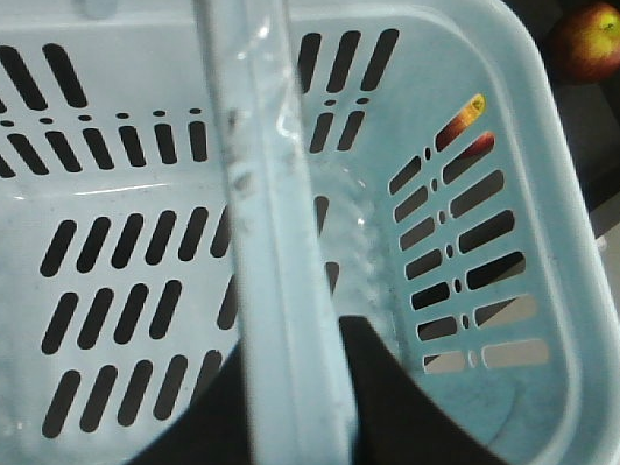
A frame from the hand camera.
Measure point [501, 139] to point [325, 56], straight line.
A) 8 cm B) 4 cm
A
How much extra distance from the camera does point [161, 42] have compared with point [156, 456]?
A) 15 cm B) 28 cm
A
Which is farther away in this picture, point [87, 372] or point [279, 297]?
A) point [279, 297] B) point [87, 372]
B
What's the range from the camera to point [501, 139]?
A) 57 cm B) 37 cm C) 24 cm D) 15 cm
C
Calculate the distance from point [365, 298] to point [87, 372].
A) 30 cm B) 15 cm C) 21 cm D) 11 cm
B
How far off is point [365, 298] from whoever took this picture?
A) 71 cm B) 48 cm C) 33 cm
C
